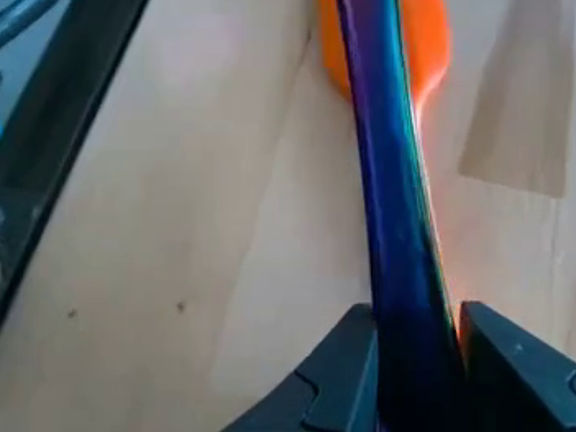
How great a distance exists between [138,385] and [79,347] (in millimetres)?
17

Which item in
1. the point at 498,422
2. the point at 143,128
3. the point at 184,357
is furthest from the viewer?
the point at 143,128

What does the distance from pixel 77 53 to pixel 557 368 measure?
0.499 feet

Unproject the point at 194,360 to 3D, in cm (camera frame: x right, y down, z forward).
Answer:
(-2.1, 3.4, 12.9)

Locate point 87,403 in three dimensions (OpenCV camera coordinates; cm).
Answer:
(-4.4, 4.2, 12.6)

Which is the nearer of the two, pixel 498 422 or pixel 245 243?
pixel 498 422

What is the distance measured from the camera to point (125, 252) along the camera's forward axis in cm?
14.0

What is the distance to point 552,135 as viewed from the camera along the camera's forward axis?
5.83 inches

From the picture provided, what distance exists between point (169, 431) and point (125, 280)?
38 mm

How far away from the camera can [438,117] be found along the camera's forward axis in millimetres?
151

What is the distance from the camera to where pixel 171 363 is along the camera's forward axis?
0.13 metres

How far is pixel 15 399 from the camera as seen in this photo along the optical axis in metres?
0.13

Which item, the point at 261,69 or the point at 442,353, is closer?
the point at 442,353

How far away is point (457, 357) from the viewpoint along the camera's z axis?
0.299ft

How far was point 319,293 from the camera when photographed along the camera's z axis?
133 millimetres

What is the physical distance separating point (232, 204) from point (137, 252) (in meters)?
0.03

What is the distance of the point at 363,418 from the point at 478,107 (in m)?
0.11

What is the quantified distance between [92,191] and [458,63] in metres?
0.11

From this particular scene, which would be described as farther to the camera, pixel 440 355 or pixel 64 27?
pixel 64 27

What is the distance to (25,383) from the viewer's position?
0.13 m

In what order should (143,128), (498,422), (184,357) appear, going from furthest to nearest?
(143,128)
(184,357)
(498,422)

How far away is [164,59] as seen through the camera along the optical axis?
162 millimetres

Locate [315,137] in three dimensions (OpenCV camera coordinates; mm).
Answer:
(8, -22, 150)
